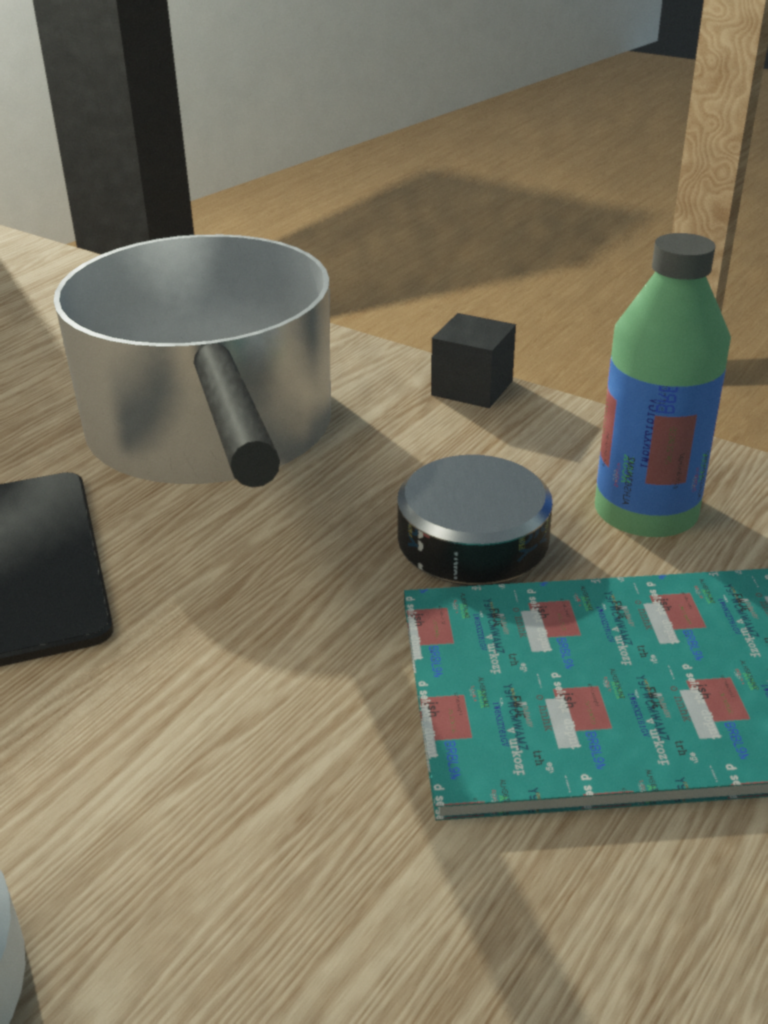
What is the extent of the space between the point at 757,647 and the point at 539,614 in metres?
0.106

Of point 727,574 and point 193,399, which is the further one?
point 193,399

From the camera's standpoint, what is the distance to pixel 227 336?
80.7 centimetres

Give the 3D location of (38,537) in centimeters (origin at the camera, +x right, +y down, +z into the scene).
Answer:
(-19.4, 1.4, 62.9)

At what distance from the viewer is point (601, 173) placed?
3.648m

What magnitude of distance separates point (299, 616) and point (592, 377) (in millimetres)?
2019

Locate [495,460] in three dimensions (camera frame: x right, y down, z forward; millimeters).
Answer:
(64, -29, 638)

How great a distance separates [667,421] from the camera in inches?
23.28

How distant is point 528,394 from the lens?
0.773 meters

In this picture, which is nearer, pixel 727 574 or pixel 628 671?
pixel 628 671

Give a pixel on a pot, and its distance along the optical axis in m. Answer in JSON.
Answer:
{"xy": [160, 383], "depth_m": 0.645}

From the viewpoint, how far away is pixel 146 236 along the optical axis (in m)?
2.474

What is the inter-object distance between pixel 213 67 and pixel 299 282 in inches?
114.05

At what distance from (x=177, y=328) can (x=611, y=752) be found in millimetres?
460

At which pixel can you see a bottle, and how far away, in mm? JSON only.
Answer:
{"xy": [663, 394], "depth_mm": 583}

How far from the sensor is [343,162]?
377.8 cm

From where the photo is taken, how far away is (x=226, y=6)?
331.2 cm

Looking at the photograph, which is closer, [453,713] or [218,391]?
[453,713]

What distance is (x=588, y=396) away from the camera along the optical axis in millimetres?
2432
